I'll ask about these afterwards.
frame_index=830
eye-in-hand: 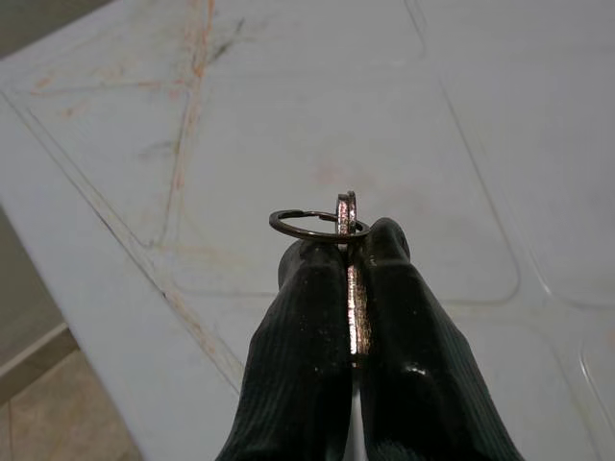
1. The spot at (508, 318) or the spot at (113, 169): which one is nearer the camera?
Should be the spot at (508, 318).
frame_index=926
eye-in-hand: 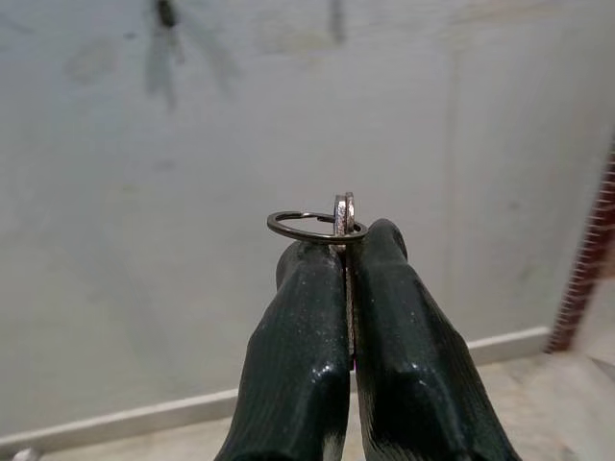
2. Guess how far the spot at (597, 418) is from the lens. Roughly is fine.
The spot at (597, 418) sits about 0.81m away.
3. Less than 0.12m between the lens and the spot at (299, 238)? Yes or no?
yes
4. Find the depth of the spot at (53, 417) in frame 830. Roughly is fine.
0.85m from the camera.
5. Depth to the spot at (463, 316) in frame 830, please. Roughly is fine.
0.10m from the camera.
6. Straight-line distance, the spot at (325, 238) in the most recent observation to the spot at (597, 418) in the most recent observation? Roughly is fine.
It comes to 1.03m.
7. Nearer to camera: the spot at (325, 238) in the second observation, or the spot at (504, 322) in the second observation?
Looks like the spot at (325, 238) in the second observation.
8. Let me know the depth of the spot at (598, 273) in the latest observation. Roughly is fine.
Roughly 0.81m.
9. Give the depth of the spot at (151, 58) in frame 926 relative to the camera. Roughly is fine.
Looks like 0.52m.
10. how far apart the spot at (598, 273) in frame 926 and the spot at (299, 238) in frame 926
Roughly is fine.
Around 0.96m, point to point.
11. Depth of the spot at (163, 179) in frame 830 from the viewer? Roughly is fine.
Roughly 0.15m.
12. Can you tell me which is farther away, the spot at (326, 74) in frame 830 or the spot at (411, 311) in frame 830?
The spot at (326, 74) in frame 830 is further.
